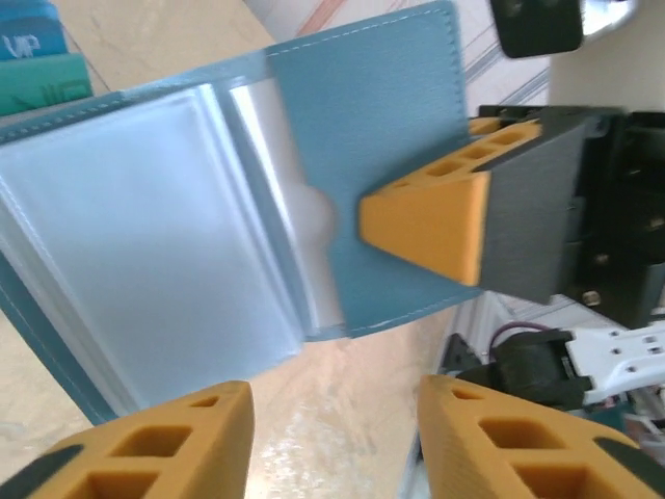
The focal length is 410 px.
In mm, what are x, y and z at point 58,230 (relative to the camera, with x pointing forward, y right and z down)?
(109, -73, -5)

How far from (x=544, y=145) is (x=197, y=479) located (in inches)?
4.66

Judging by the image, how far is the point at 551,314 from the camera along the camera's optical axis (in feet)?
2.377

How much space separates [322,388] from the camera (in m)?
0.370

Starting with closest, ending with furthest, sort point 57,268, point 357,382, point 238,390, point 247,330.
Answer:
point 238,390 < point 57,268 < point 247,330 < point 357,382

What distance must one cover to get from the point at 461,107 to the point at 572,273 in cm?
7.1

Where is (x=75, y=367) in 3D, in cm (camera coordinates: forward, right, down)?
(12.6, -7.9, 3.8)

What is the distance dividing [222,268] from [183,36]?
454 mm

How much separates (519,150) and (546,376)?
34.5 centimetres

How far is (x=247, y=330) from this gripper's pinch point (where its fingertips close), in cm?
5.4

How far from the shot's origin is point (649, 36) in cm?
12.6

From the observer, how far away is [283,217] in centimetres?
13.6

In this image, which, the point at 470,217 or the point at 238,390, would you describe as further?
the point at 470,217

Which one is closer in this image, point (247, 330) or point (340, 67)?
point (340, 67)

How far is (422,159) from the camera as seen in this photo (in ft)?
0.436

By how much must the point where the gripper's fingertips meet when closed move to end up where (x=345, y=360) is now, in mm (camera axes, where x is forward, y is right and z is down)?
(313, 16, 79)

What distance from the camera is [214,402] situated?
7.9 cm

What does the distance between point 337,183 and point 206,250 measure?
0.153 feet

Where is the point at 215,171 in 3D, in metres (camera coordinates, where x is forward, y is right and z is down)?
(0.123, -0.034, -0.023)

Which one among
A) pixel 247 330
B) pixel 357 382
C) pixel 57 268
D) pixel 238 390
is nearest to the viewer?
pixel 238 390

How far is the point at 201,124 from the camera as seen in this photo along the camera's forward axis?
0.385 feet

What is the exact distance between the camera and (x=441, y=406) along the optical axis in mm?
77

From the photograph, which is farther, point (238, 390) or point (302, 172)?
point (302, 172)

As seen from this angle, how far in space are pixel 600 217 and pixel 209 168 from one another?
0.423 feet

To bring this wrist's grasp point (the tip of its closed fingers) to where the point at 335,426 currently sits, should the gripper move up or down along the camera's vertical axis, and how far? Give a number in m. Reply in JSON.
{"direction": "down", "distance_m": 0.126}

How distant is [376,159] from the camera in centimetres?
13.0

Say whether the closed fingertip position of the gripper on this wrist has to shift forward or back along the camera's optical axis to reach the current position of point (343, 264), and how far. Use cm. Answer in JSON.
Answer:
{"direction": "forward", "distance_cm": 4.7}
